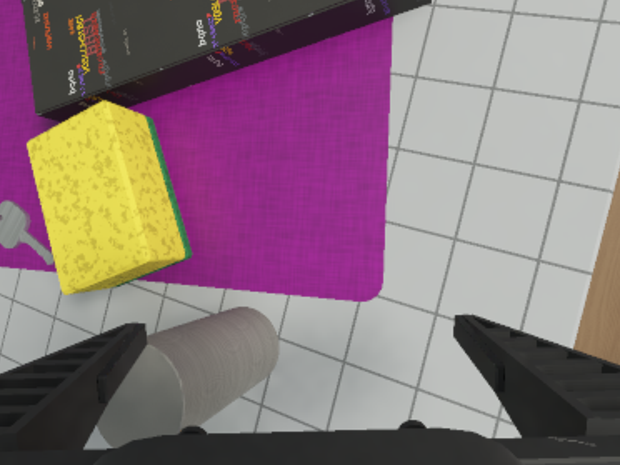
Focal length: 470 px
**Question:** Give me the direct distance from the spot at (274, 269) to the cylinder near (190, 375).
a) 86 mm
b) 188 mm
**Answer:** a

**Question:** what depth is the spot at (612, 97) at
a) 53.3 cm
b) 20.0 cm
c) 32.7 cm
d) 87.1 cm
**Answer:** b

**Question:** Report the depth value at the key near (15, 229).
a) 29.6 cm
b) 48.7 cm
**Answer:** a

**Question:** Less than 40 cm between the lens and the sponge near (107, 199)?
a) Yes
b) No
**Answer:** a

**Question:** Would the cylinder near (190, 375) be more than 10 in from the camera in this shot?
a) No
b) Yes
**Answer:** a

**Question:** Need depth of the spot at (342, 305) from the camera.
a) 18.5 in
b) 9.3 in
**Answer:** b

